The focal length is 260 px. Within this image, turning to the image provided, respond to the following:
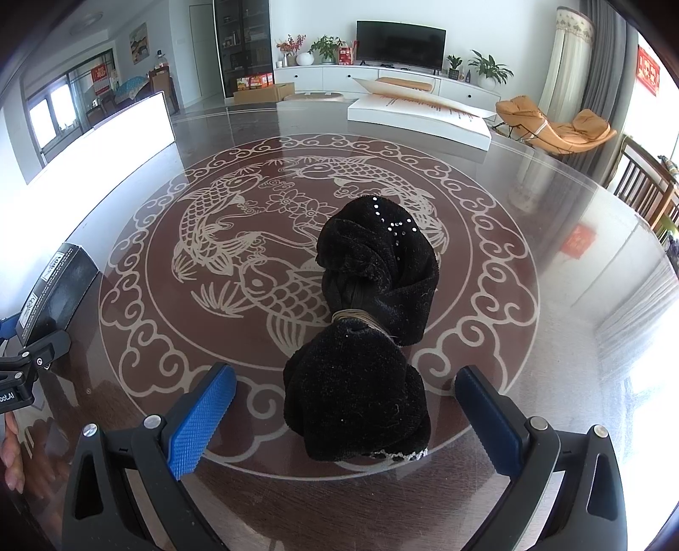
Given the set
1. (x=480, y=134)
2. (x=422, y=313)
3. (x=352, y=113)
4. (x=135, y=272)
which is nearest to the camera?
(x=422, y=313)

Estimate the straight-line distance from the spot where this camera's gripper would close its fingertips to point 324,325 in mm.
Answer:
22

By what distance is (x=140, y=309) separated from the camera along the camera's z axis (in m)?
0.14

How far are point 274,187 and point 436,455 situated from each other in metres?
0.22

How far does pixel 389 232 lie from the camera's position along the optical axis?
0.366 feet

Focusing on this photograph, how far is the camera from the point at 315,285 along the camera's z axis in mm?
146

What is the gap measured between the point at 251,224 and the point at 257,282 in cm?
5.7

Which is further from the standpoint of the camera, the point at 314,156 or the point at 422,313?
the point at 314,156

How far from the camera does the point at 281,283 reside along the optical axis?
0.482 ft

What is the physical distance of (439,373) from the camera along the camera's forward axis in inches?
4.55

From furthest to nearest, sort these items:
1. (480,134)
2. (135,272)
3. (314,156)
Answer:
1. (480,134)
2. (314,156)
3. (135,272)

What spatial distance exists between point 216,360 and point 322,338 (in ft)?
0.22

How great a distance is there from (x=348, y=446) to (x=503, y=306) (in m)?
0.12

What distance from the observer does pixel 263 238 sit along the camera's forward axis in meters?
0.17

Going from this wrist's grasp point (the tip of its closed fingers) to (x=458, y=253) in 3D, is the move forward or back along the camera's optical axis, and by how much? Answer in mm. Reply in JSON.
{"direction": "forward", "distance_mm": 33}

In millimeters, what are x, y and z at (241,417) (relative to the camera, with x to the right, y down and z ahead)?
(-47, 57, 102)

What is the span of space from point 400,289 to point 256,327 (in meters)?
0.08

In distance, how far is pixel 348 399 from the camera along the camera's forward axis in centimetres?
7.6

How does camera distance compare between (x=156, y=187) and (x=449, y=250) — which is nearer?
(x=449, y=250)

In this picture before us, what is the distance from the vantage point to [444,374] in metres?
0.12

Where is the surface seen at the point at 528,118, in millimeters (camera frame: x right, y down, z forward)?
(1205, -1128, 1090)

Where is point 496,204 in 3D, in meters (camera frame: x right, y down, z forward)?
(0.142, -0.081, 0.203)

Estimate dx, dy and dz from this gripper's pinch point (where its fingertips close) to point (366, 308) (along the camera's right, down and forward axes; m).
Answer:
(0.008, -0.030, -0.027)

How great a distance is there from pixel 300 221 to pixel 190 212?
106 millimetres

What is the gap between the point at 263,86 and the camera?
2.12 meters

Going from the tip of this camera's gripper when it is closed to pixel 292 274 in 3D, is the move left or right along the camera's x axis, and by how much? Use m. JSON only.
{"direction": "left", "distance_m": 0.031}

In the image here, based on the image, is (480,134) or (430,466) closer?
(430,466)
